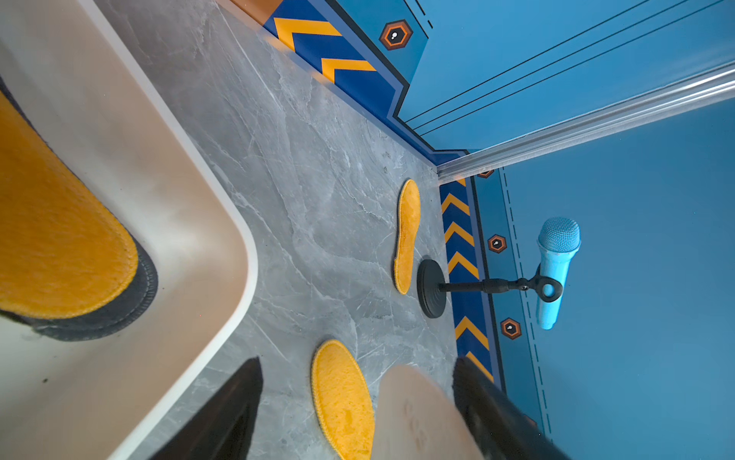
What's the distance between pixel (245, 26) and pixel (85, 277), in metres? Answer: 0.296
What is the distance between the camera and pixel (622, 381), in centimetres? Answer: 49.6
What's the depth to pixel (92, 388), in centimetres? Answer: 15.4
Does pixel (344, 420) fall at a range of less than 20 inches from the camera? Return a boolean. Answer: true
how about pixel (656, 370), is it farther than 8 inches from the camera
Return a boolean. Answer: true
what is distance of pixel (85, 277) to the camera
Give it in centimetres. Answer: 14.9
